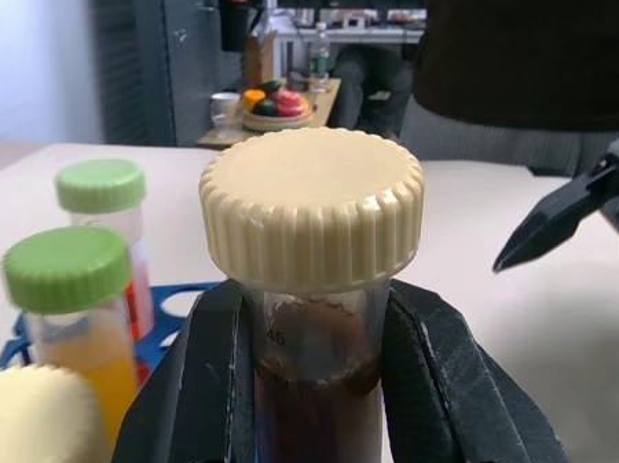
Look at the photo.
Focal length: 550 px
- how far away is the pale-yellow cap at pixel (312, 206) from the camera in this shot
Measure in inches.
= 2.7
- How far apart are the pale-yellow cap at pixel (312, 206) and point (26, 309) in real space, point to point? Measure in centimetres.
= 10.8
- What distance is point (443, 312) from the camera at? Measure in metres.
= 0.081
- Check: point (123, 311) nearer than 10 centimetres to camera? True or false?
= False
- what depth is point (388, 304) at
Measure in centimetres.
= 8.6
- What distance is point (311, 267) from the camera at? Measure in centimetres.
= 6.8
